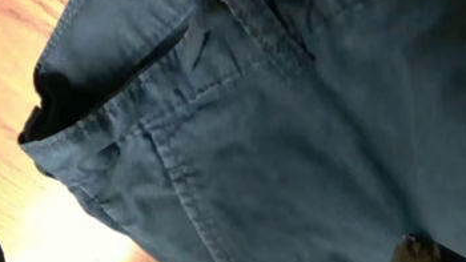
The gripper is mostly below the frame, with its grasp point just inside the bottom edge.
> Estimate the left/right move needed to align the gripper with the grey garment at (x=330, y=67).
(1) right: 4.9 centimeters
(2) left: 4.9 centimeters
1
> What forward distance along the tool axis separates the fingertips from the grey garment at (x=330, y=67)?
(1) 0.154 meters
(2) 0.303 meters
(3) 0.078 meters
3
